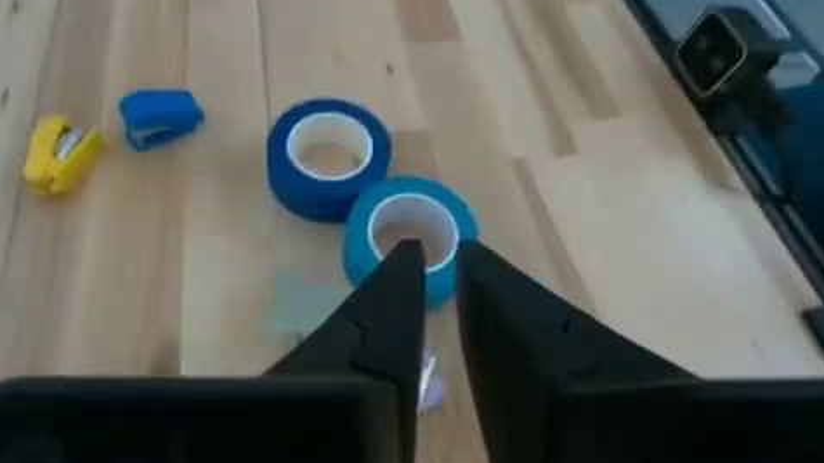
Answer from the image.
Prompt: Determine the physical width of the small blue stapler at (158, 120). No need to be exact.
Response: That'd be about 38 mm.

